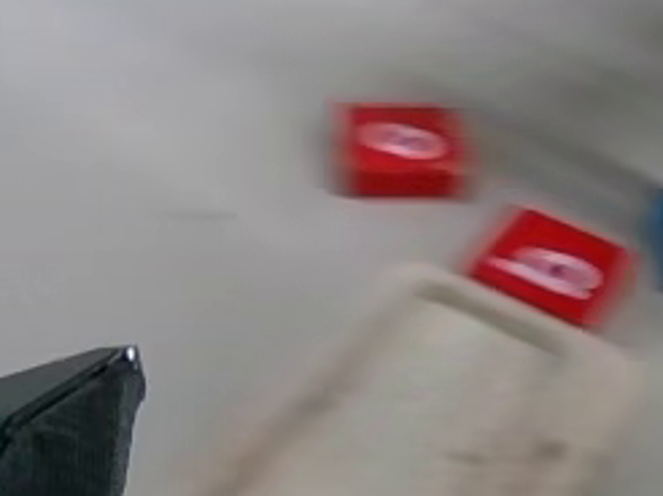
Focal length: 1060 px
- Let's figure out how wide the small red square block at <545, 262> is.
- about 0.031 meters
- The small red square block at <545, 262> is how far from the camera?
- about 0.241 meters
